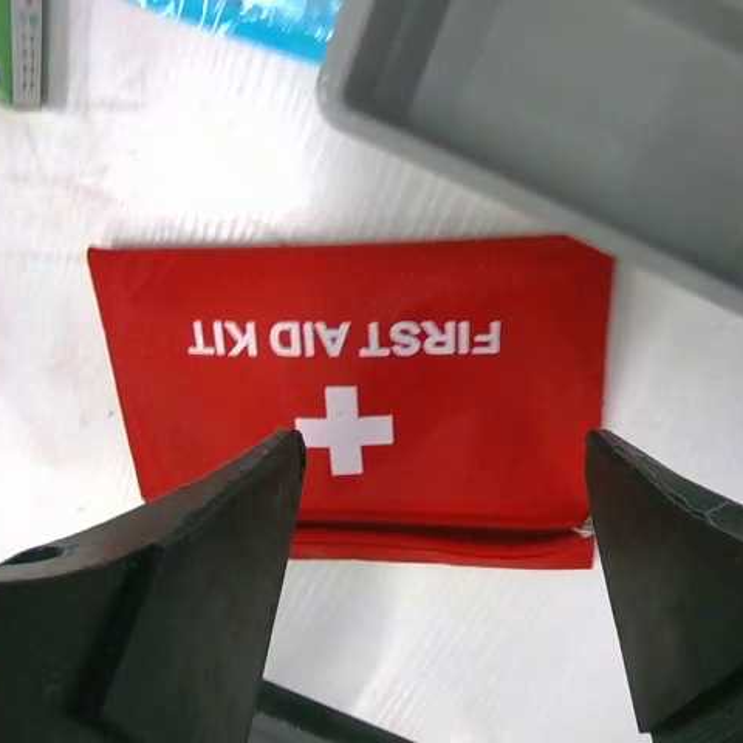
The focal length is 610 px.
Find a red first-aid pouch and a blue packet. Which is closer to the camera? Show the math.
Red first-aid pouch: at (435, 370), depth: about 22.3 cm
Blue packet: at (293, 27), depth: about 19.6 cm
Compare the depths: 19.6 < 22.3
Answer: blue packet
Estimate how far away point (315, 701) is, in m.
0.304
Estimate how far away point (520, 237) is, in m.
0.211
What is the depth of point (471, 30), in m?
0.193
